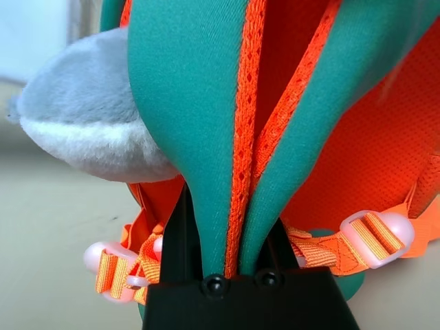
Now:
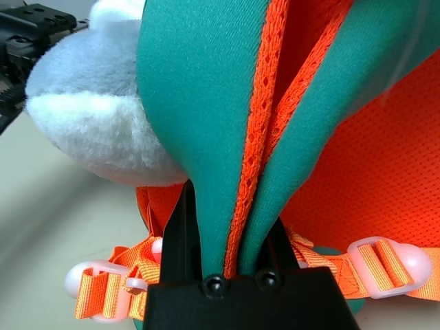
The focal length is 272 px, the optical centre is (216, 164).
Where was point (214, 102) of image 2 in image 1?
moved
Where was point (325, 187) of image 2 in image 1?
hidden
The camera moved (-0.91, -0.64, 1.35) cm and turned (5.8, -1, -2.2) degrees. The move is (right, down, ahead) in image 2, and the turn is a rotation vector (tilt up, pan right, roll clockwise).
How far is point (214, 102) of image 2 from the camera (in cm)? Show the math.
Match in image 1: it moved, so can't triangulate
Estimated depth ~ 6.2 cm
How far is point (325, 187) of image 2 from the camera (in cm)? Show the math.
Match in image 1: hidden, so can't triangulate
Estimated depth ~ 10.8 cm
